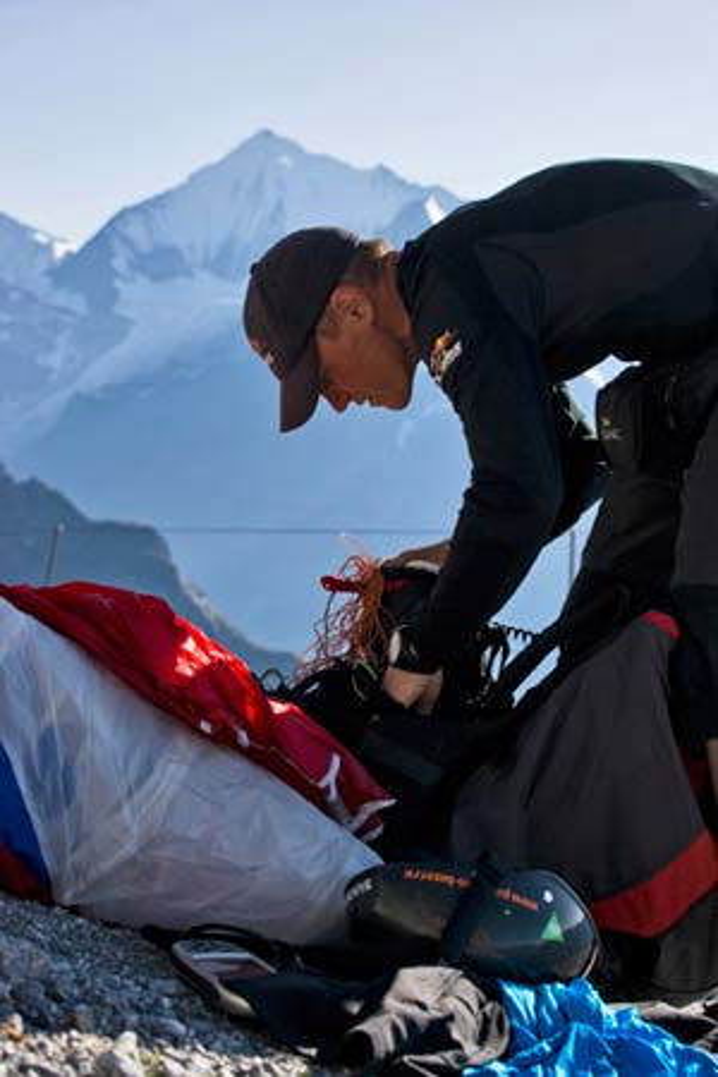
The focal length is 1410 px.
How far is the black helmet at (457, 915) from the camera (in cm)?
210.0
